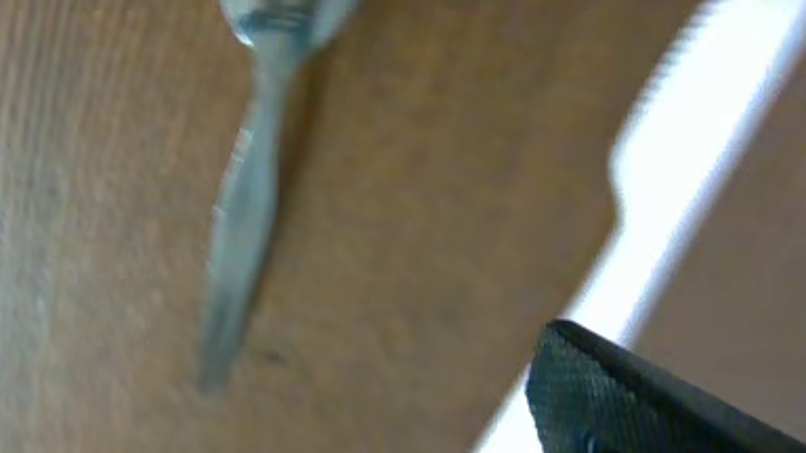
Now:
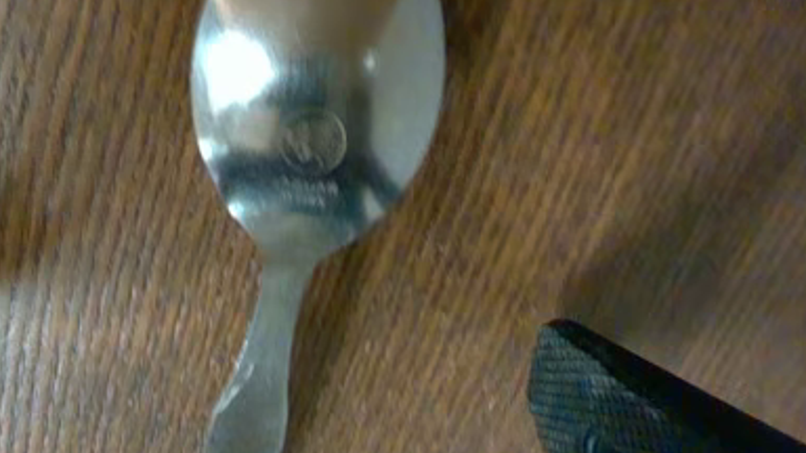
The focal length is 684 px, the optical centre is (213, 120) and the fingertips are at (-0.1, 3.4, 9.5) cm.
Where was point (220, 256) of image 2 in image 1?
[227, 92]
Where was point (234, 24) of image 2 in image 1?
out of view
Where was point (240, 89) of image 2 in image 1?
out of view
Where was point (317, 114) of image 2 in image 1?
out of view
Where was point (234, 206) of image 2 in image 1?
[242, 39]
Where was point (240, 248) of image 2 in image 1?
[241, 81]
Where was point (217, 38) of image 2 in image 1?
out of view
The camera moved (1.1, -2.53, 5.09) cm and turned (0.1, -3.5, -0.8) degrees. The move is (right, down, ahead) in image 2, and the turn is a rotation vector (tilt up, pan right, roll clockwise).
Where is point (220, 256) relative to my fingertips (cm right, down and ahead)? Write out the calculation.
In image 1: (227, 92)
Lens distortion: small
With the camera's turn undone = (227, 92) rotated by (-0.1, 3.5, 0.8) degrees = (269, 94)
Disparity in y = 94 - 256 = -162 px
Pixels from centre = 94 - 120 = -26 px
Depth = (focal length * move down - pixels from centre * move ahead) / disparity = (684 * (-2.53) - (-26) * 5.09) / (-162) = (-1730.52 - (-132.34)) / (-162) = -1598.18 / (-162) = 9.9 cm
Right of the camera = (x - centre x) * depth / focal length = (220 - 213) * 9.9 / 684 = 0.1 cm
Down from the camera = (y - centre y) * depth / focal length = (256 - 120) * 9.9 / 684 = 2.0 cm
From the fingertips = (right, down, depth) - fingertips = (0.1, 2.0, 9.9) - (-0.1, 3.4, 9.5) = (0.2, -1.4, 0.4) cm
Would the fingertips close on that exact spot? maybe
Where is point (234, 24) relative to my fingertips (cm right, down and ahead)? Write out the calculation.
In image 1: out of view, so can't triangulate
Depth ~ 7.6 cm
Right of the camera = (x - centre x) * depth / focal length = (234 - 213) * 7.6 / 684 = 0.2 cm
Down from the camera = (y - centre y) * depth / focal length = (24 - 120) * 7.6 / 684 = -1.1 cm
From the fingertips = (right, down, depth) - fingertips = (0.2, -1.1, 7.6) - (-0.1, 3.4, 9.5) = (0.3, -4.5, -1.9) cm
Would the fingertips close on that exact spot? no
